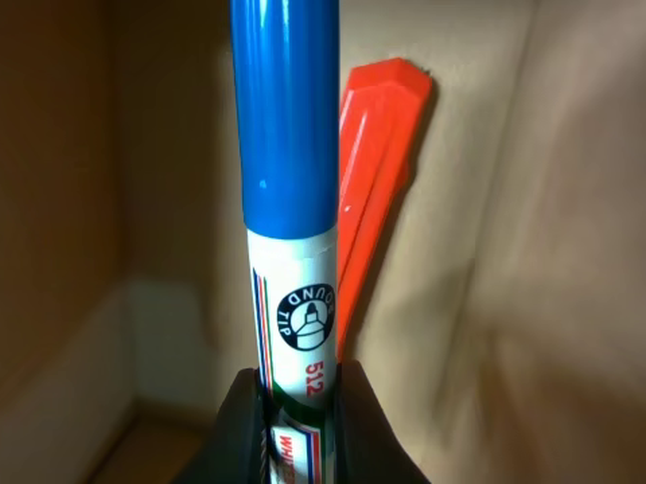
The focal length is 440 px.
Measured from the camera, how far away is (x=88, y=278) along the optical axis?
6.02 inches

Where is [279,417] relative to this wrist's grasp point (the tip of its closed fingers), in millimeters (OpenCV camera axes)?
(-2, -5, -21)

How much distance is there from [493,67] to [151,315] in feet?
0.509

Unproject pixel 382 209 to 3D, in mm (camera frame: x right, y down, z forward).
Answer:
(19, -11, 145)

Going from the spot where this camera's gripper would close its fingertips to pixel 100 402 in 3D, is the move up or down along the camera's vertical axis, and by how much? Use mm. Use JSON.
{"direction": "down", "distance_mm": 31}

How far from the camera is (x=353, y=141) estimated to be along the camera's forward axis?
0.454 ft

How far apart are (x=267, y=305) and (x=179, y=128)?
106 mm

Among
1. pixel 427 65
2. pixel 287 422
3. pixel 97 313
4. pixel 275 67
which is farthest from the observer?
pixel 97 313

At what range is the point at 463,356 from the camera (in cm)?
16.3

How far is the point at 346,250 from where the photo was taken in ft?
0.494

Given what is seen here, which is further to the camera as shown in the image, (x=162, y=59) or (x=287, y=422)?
(x=162, y=59)

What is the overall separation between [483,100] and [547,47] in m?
0.021

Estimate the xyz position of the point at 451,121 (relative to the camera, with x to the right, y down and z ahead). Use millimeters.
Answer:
(40, -38, 138)

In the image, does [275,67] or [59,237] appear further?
[59,237]

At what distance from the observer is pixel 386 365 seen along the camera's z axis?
0.172m

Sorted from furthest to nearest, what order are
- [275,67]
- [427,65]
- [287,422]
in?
1. [427,65]
2. [287,422]
3. [275,67]

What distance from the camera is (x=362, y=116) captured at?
0.135 metres

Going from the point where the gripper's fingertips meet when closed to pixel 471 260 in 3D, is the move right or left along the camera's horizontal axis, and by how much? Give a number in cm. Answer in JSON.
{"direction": "right", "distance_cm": 5.6}

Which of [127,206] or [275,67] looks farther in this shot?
[127,206]

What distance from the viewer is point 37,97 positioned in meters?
0.119

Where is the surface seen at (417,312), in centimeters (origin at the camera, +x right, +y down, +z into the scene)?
(3.5, 2.6, 16.2)

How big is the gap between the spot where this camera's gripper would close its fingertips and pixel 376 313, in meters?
0.075

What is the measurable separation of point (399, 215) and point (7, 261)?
0.121 metres

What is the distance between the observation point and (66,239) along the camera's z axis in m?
0.140

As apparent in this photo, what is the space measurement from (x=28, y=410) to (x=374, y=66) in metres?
0.154

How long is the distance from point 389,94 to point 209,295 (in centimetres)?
10.1

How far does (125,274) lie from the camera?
17.3 cm
